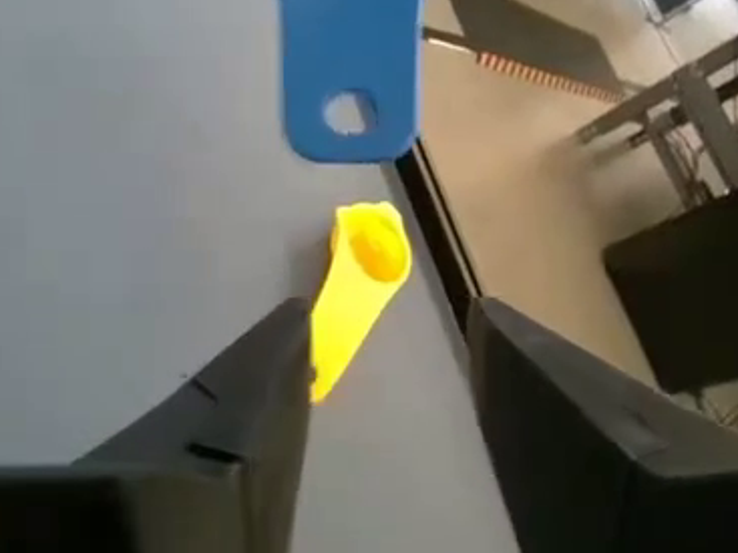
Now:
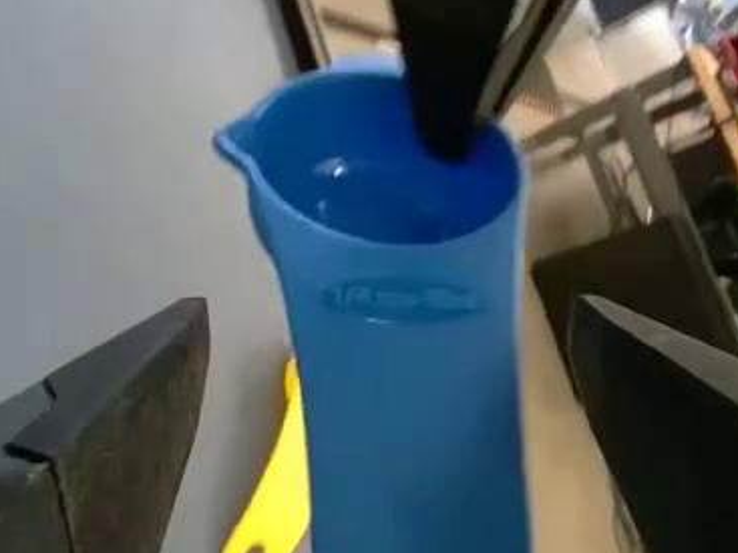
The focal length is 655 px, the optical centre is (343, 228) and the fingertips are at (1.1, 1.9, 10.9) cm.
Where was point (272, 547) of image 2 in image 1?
[323, 370]
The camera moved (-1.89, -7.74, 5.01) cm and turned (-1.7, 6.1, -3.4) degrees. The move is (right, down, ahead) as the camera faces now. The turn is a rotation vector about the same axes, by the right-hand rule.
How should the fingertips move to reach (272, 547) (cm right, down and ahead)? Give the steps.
In image 1: (323, 370)
Lens distortion: small
Corrected for the turn = (323, 370) rotated by (1.7, -6.1, 3.4) degrees = (245, 348)
Disparity in y = 348 - 547 = -199 px
Pixels from centre = 348 - 228 = 120 px
Depth = (focal length * move down - pixels from centre * move ahead) / disparity = (655 * (-7.74) - 120 * 5.01) / (-199) = (-5069.7 - 601.2) / (-199) = -5670.9 / (-199) = 28.5 cm
Right of the camera = (x - centre x) * depth / focal length = (272 - 343) * 28.5 / 655 = -3.1 cm
Down from the camera = (y - centre y) * depth / focal length = (547 - 228) * 28.5 / 655 = 13.9 cm
From the fingertips = (right, down, depth) - fingertips = (-3.1, 13.9, 28.5) - (1.1, 1.9, 10.9) = (-4.2, 12.0, 17.6) cm
Between the fingers? no
